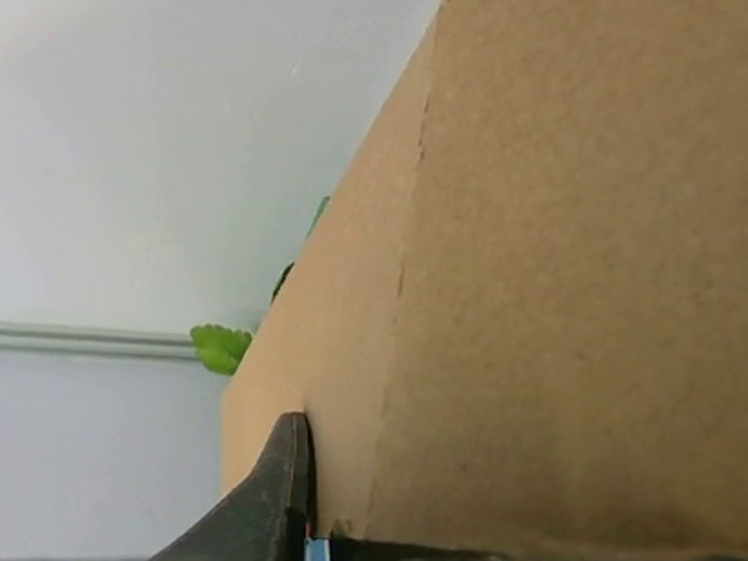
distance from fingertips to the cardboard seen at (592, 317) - 7.3 cm
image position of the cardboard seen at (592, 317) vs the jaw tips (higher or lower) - higher
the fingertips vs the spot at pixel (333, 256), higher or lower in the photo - lower
